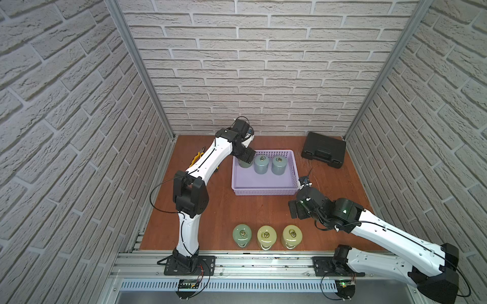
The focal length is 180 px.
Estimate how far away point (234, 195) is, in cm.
94.9
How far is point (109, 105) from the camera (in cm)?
71.0
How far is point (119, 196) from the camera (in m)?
0.770
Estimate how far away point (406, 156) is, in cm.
79.2
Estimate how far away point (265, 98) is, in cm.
105.5
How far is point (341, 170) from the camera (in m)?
1.066
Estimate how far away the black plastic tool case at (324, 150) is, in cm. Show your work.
Actual size ~ 24.2 cm
Opposite edges: (305, 143), (344, 156)
Apparent size = sqrt((344 - 305)**2 + (156 - 143)**2) = 41 px
Distance = focal length * actual size / apparent size = 180 * 24.2 / 41 = 106.2 cm
